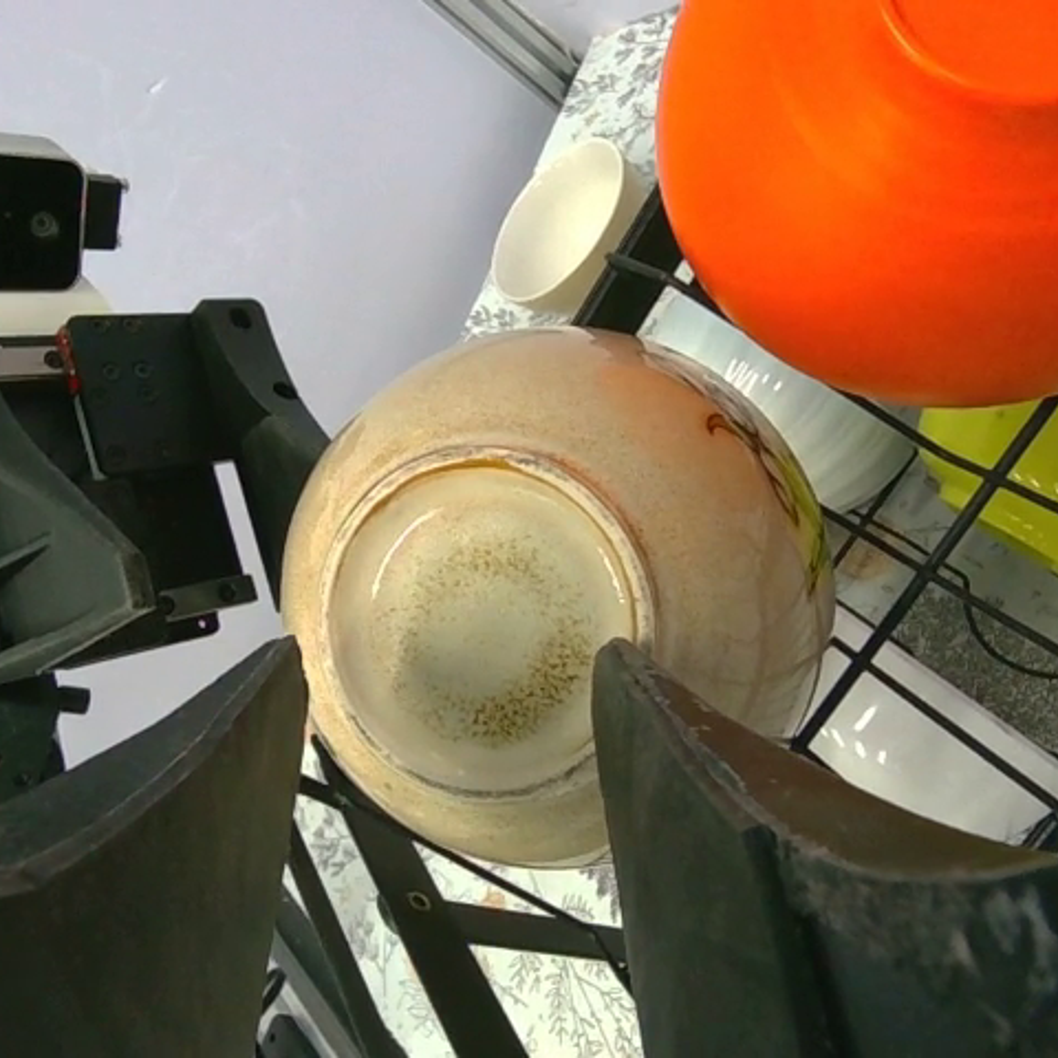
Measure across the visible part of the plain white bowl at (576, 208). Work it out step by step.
Actual size ~ 11.5 cm
Edges: (517, 302), (613, 146)
Size in the image = sqrt((613 - 517)**2 + (302 - 146)**2) = 183 px
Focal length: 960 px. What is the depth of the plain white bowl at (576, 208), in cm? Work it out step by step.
Depth = focal length * actual size / size in the image = 960 * 11.5 / 183 = 60.3 cm
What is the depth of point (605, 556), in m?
0.151
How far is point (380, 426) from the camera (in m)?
0.171
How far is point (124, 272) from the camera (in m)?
0.681
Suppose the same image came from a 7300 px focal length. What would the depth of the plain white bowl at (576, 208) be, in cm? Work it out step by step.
Depth = focal length * actual size / size in the image = 7300 * 11.5 / 183 = 458.7 cm
